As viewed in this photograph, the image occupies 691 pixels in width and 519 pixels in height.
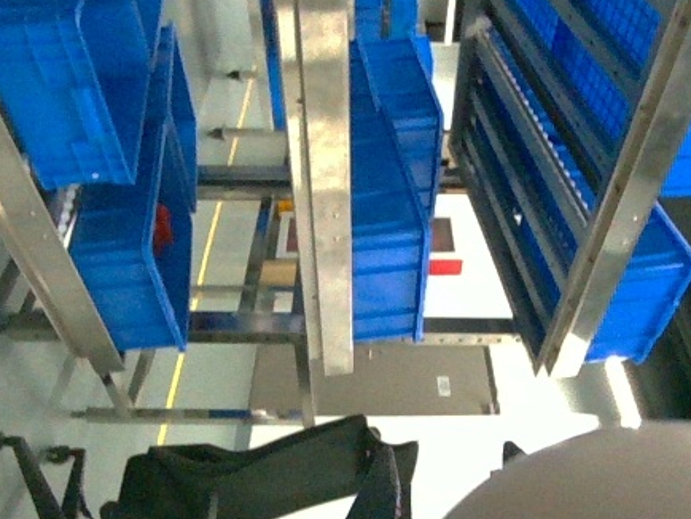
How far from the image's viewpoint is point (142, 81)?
1445 millimetres

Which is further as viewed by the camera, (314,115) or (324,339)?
(324,339)

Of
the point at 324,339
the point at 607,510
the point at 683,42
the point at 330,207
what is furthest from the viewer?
the point at 324,339

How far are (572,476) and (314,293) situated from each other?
1.28 m

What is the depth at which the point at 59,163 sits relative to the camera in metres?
1.25

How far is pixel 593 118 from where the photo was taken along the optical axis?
1.25m

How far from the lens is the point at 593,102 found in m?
1.28

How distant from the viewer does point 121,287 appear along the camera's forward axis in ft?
4.80

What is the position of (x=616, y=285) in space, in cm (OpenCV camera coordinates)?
(57.3, 5.5, 131.7)

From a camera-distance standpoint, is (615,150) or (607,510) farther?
(615,150)

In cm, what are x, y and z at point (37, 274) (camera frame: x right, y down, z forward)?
(-65.8, 3.5, 140.0)

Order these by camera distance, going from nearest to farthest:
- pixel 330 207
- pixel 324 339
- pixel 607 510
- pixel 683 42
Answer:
1. pixel 607 510
2. pixel 683 42
3. pixel 330 207
4. pixel 324 339

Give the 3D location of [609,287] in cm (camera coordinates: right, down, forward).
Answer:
(55.8, 5.9, 132.1)

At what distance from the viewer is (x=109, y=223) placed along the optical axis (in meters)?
1.44

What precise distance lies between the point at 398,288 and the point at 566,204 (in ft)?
1.35

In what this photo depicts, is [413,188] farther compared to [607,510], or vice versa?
[413,188]

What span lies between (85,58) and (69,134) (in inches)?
7.02

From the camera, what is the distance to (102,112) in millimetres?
1183

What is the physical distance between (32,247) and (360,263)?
67.9cm

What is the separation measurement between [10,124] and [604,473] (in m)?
1.37

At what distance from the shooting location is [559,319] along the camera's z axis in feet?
4.75

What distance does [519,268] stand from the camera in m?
1.74
